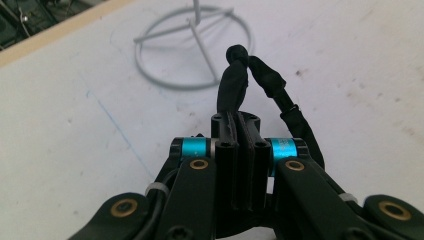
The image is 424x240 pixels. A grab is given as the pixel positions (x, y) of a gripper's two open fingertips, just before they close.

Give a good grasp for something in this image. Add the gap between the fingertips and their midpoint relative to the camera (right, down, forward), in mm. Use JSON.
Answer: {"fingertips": [[189, 52], [214, 45]], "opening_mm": 30, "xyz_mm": [-11, -80, 243]}

